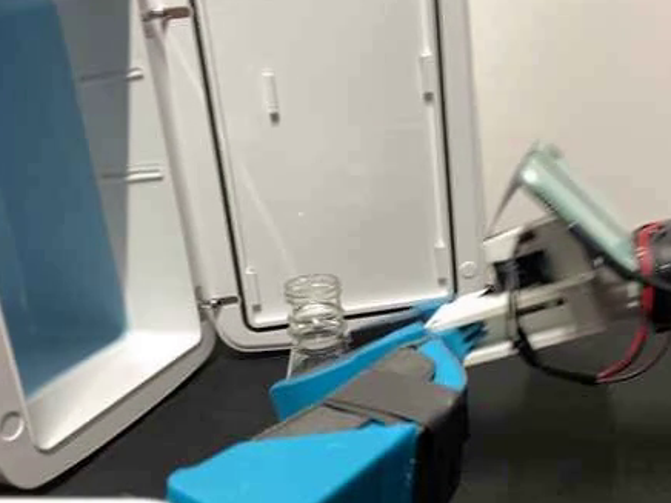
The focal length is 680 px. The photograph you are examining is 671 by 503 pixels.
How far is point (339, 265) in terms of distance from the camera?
2.165ft

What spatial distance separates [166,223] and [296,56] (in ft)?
0.619

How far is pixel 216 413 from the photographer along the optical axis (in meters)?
0.559

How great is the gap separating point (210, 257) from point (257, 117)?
0.136 m

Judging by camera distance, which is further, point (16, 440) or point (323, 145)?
point (323, 145)

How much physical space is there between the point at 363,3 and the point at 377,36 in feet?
0.094

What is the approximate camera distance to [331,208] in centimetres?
64.7

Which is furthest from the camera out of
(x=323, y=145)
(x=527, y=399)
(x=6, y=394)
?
(x=323, y=145)

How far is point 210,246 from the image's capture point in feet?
2.102

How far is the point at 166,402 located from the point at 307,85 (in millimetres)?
304

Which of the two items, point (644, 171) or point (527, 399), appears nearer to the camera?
point (527, 399)

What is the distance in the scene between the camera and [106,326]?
0.669 metres

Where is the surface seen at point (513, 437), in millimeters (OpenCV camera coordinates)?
(122, 128, 470)

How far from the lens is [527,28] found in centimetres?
71.3

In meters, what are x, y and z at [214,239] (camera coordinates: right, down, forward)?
(-0.113, -0.011, 0.641)

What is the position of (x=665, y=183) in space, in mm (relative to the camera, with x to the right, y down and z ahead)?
(330, -67, 703)

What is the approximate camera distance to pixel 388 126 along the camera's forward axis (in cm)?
63.3

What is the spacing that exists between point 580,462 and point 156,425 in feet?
1.057

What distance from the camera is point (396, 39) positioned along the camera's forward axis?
0.616 metres

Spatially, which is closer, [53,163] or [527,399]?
[527,399]

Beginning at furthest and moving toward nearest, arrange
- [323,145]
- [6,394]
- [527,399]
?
[323,145], [527,399], [6,394]

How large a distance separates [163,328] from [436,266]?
270mm

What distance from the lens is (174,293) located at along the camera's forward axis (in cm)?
64.5
